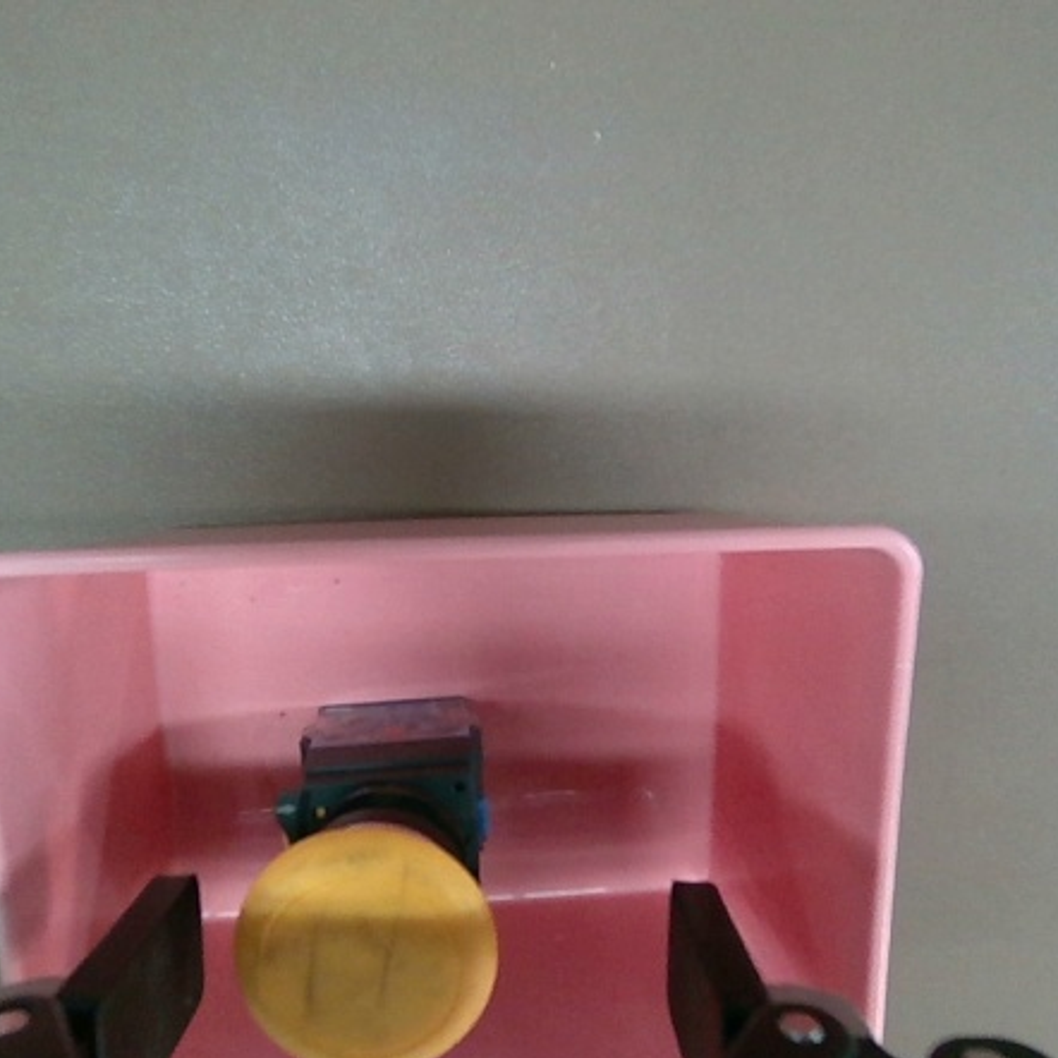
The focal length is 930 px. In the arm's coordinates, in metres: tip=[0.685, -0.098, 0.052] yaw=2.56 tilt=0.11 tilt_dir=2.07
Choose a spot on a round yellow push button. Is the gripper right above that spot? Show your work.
Round yellow push button: pixel (369, 951)
Going straight down, the gripper lands at: (443, 915)
Error right in the picture ≈ -0.012 m
Error up in the picture ≈ 0.013 m (measured parallel to the ground, though from here the point appears below the landing spot)
Picture right, in the arm's axes = (cos(yaw), sin(yaw)) = (cos(2.56), sin(2.56)) = (-0.836, 0.549)
Picture up, in the arm's axes = (-sin(yaw), cos(yaw)) = (-0.549, -0.836)
Move = error right × picture right + error up × picture up = -0.012 × (-0.836, 0.549) + 0.013 × (-0.549, -0.836) = (0.003, -0.017) m
Target = tip + move = (0.685, -0.098) + (0.003, -0.017) = (0.688, -0.115) m
Distance to move = √(0.003² + (-0.017)²) = 0.017 m
Lined up (within 0.02 m)? 0.017 < 0.02, so yes
